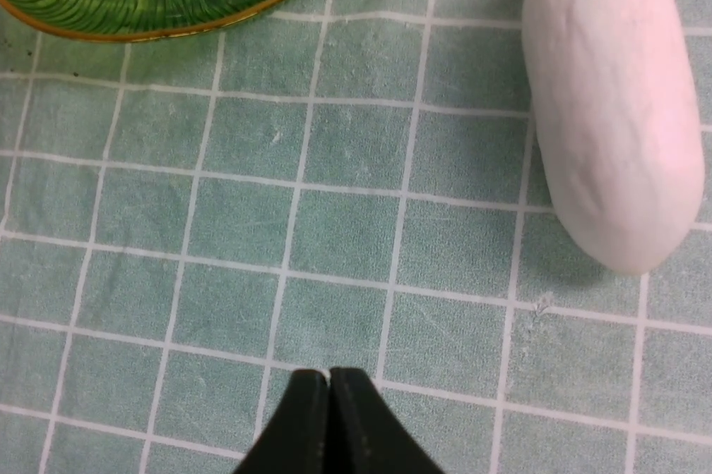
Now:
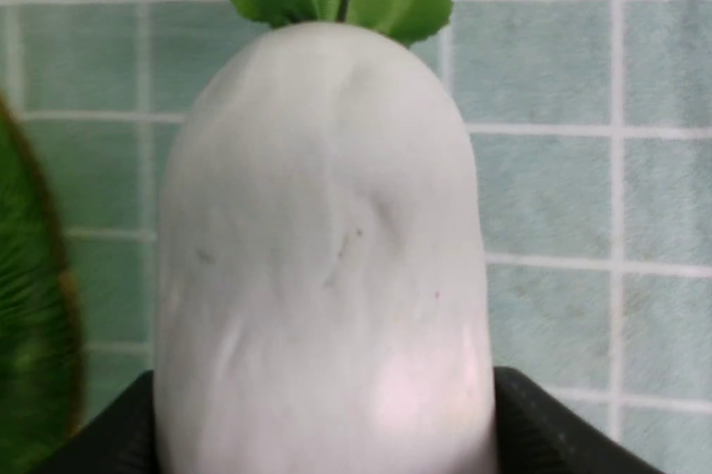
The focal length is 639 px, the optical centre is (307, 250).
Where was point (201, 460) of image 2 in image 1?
moved
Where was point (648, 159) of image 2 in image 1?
out of view
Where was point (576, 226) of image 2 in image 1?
out of view
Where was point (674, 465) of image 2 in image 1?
out of view
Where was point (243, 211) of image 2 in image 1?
out of view
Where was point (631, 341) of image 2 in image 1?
out of view
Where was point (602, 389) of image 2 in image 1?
out of view
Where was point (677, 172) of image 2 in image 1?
out of view
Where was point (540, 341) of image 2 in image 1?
out of view
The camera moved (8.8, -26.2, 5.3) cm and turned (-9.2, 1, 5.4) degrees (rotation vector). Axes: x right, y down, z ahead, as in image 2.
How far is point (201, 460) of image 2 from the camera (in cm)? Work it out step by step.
Match in image 1: it moved, so can't triangulate
Depth ~ 8.5 cm
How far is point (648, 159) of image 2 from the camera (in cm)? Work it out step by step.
Match in image 1: out of view, so can't triangulate
Depth ~ 18.7 cm
